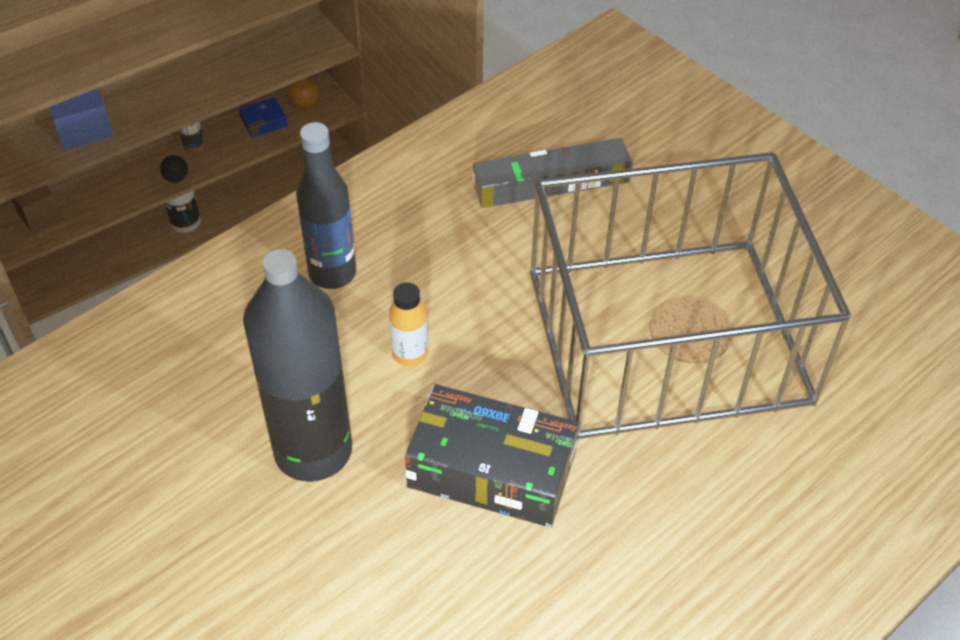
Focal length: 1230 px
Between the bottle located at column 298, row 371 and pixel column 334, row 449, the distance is 0.16 m.
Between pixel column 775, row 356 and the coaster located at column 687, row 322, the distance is 0.11 m.
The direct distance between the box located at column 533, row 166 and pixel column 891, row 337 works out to 0.49 m.
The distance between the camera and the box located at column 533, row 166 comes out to 1.58 m.
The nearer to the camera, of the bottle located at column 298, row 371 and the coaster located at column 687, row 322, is the bottle.
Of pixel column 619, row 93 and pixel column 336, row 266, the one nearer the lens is pixel column 336, row 266.
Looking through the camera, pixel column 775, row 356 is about 1.45 m away.
